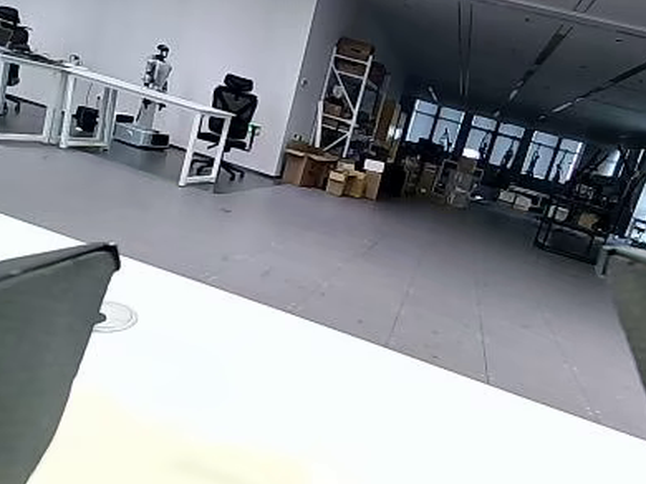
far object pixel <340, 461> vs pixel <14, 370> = pixel <340, 461>
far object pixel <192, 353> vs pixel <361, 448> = pixel <192, 353>
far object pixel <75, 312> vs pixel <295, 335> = pixel <295, 335>
